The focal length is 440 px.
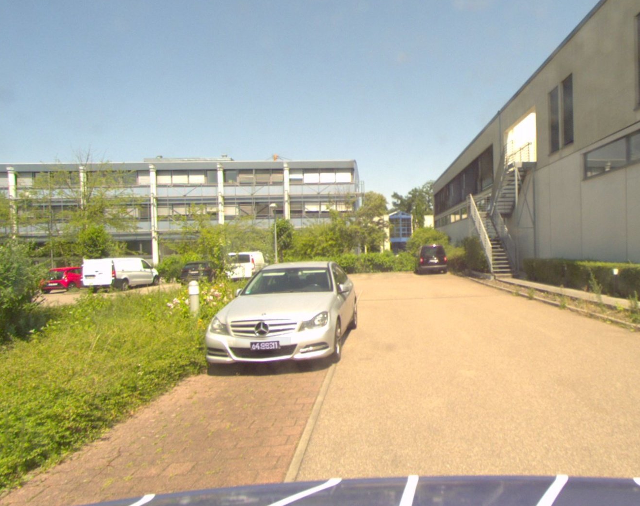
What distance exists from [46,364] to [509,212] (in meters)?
21.8

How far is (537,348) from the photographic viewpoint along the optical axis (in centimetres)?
671

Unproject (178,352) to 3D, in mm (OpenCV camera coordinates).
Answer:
(-1872, 1397, 6727)

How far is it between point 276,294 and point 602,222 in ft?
35.9

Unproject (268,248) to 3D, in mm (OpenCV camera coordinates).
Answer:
(-3316, -290, 33905)

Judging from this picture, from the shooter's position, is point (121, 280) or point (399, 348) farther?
point (121, 280)

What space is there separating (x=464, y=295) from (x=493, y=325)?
249 inches

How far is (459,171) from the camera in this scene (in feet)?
120

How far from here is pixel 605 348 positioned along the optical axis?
6423 millimetres

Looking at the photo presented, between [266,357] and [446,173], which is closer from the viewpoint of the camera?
[266,357]

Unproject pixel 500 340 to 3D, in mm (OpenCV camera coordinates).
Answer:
(3316, 1610, 7514)

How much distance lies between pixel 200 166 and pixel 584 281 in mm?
37872

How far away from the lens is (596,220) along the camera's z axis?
1308 cm

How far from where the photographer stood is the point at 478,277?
68.6ft

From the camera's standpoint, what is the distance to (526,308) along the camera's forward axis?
11205mm

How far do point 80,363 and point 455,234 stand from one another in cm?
3696

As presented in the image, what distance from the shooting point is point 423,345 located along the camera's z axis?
302 inches

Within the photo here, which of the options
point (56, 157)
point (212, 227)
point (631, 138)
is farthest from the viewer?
point (56, 157)

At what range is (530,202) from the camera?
1937 cm

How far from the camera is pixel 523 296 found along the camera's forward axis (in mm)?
13303

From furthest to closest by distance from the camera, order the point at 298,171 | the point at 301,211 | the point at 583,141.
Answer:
the point at 301,211 → the point at 298,171 → the point at 583,141

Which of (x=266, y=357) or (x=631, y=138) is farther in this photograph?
(x=631, y=138)

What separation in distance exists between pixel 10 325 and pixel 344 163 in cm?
3179
